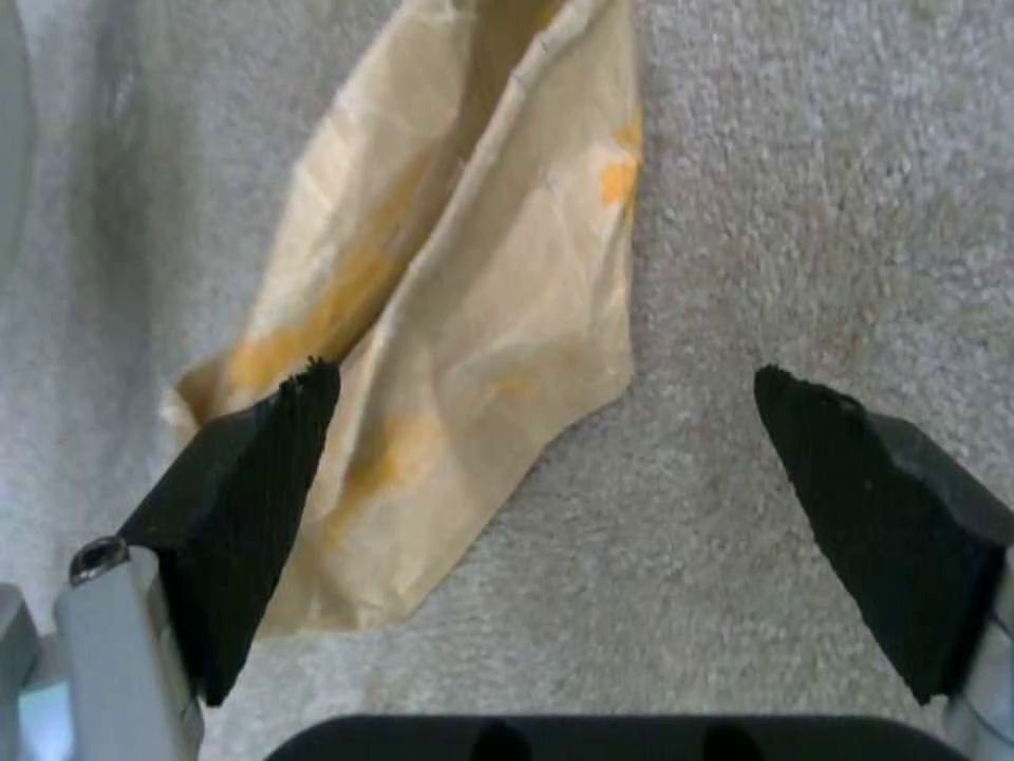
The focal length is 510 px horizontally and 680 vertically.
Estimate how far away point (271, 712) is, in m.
0.198
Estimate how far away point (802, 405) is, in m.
0.105
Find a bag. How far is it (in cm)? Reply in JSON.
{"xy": [475, 308], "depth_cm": 13.8}
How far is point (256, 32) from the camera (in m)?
0.231
